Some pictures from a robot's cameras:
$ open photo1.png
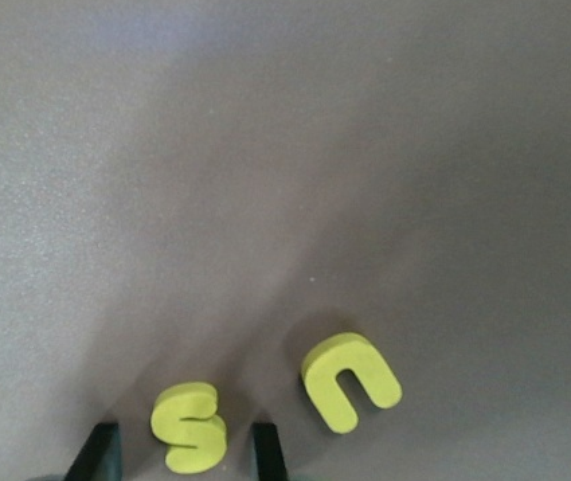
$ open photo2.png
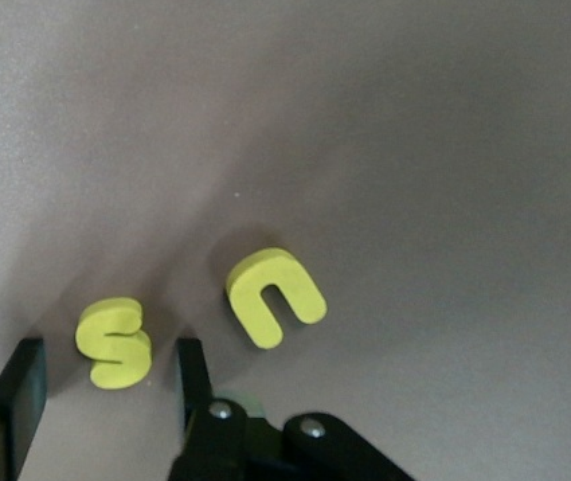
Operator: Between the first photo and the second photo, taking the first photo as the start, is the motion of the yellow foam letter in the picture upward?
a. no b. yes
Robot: b.
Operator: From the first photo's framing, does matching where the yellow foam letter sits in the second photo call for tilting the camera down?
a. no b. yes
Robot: b.
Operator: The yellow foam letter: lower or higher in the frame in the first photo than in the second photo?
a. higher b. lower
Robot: b.
